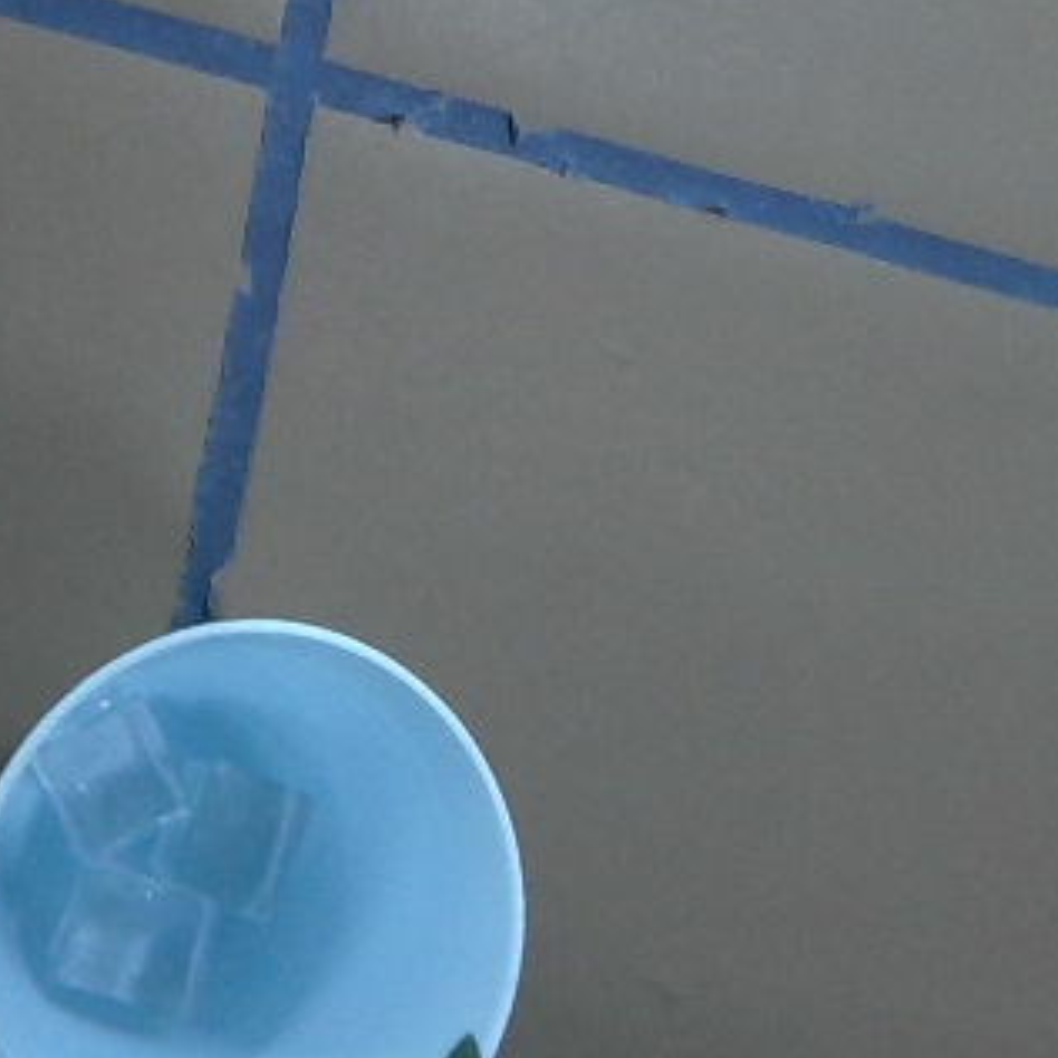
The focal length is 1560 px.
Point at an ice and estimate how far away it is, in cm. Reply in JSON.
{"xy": [222, 848], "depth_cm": 27.4}
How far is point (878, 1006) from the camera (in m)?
0.322
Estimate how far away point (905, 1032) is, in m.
0.323
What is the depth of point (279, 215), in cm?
31.2
